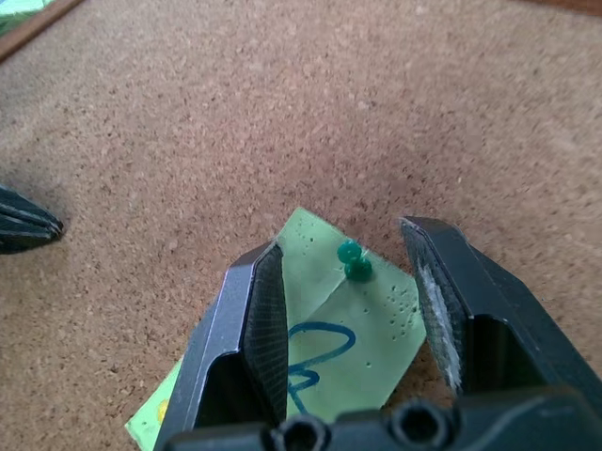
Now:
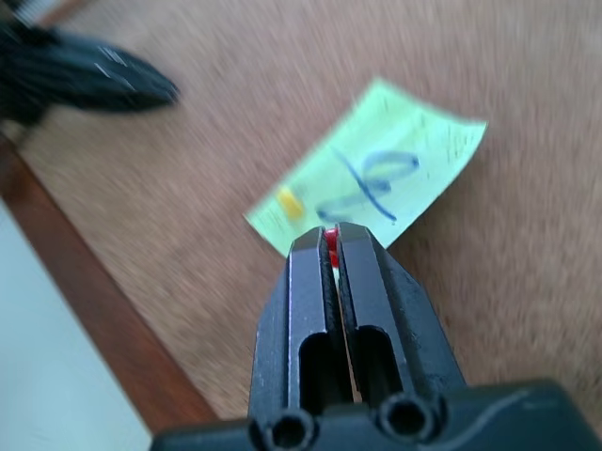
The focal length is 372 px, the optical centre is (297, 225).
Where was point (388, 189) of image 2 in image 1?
[314, 377]
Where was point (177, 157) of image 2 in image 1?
[49, 319]
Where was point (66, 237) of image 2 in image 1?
out of view
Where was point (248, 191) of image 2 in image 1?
[134, 375]
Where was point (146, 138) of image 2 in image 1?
[13, 288]
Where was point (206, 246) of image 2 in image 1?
out of view
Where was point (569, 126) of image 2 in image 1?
[543, 267]
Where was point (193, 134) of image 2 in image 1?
[71, 283]
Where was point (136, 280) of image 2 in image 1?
out of view
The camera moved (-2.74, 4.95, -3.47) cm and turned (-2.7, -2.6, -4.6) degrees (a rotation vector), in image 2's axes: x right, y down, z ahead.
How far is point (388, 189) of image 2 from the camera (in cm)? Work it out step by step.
In image 1: (314, 377)
Lens distortion: small
With the camera's turn undone = (314, 377) rotated by (2.7, 2.6, 4.6) degrees = (319, 359)
Shift in y = 359 − 189 = 170 px
Pixels from centre = 359 − 225 = 134 px
Depth = (focal length × move down − pixels from centre × move ahead) ÷ shift = (372 × 4.95 − 134 × (-3.47)) ÷ 170 = (1841.4 − (-464.98)) ÷ 170 = 2306.38 ÷ 170 = 13.6 cm
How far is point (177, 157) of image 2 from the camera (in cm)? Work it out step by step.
In image 1: (49, 319)
Lens distortion: small
With the camera's turn undone = (49, 319) rotated by (2.7, 2.6, 4.6) degrees = (69, 279)
Shift in y = 279 − 157 = 122 px
Pixels from centre = 279 − 225 = 54 px
Depth = (focal length × move down − pixels from centre × move ahead) ÷ shift = (372 × 4.95 − 54 × (-3.47)) ÷ 122 = (1841.4 − (-187.38)) ÷ 122 = 2028.78 ÷ 122 = 16.6 cm
